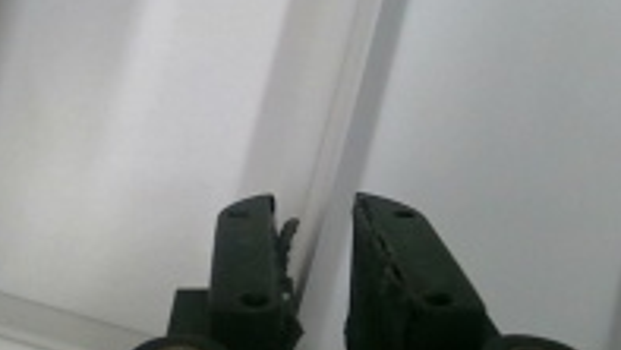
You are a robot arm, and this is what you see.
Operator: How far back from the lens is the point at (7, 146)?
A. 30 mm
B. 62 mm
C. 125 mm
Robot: C
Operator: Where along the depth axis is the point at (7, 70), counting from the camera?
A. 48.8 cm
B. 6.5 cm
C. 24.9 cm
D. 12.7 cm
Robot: D
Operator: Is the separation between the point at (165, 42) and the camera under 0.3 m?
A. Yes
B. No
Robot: A
